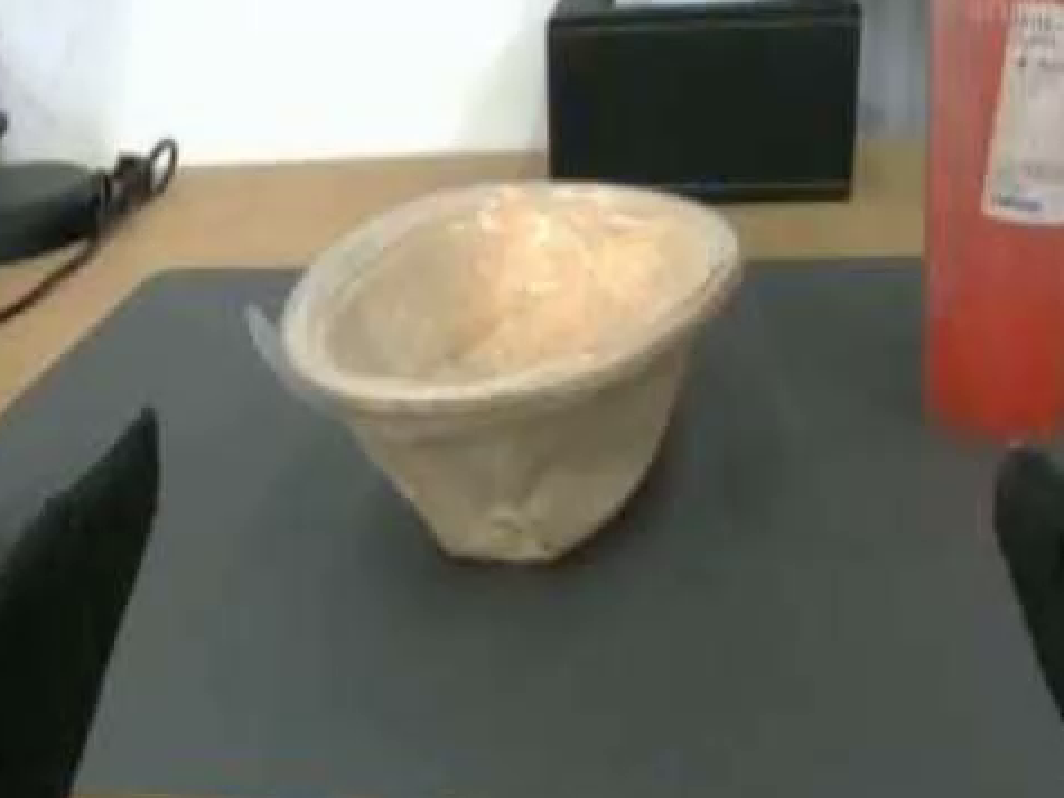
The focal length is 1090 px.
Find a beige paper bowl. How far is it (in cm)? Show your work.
Location: (493, 330)
Opposite edges: (417, 201), (651, 458)
Apparent span = √((651 - 417)² + (458 - 201)²) = 348 px
True span ≈ 13.7 cm
Depth = focal length × true span / apparent span = 1090 × 13.7 / 348 = 42.9 cm
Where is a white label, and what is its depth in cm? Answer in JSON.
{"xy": [1062, 45], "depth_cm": 37.0}
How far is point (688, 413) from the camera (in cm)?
46.4
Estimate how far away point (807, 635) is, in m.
0.34
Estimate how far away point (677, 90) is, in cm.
69.3
